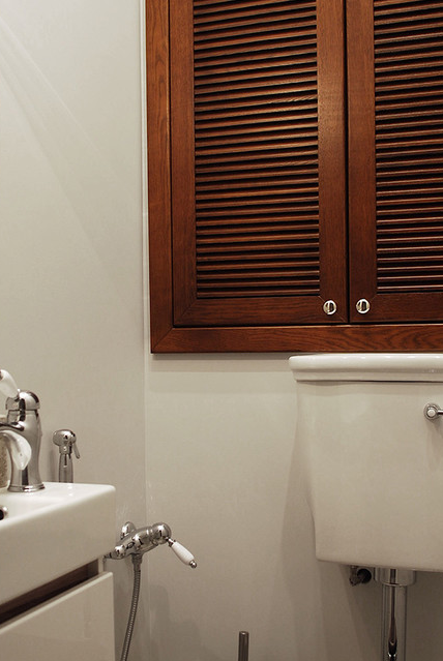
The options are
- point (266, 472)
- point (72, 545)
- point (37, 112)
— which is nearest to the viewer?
point (72, 545)

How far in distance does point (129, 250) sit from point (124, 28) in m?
0.53

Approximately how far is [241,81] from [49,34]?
488 mm

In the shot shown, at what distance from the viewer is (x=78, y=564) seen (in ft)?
3.87

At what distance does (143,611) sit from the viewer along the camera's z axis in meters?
1.96

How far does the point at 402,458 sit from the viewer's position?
156 centimetres

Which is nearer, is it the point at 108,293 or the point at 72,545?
the point at 72,545

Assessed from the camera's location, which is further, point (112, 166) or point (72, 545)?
point (112, 166)

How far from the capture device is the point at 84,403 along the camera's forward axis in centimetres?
172

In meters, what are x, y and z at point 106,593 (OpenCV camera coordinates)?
(-0.18, 0.40, 1.27)

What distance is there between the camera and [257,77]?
1.90 metres

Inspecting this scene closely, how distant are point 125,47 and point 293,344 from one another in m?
0.82

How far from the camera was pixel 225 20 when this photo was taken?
1.93 meters

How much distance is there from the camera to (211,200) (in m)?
1.94

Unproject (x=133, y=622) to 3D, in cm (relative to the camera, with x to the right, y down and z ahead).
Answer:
(-19, 62, 176)

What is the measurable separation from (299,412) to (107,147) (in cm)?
74

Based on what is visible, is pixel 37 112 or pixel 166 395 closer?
pixel 37 112

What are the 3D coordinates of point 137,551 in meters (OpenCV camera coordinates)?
(-0.18, 0.46, 1.71)

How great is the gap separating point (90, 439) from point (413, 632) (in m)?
0.81

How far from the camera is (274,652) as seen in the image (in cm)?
188

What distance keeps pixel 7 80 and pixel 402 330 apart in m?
0.96

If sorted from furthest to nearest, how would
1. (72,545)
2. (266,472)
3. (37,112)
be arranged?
(266,472), (37,112), (72,545)

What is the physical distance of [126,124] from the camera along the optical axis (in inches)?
76.2
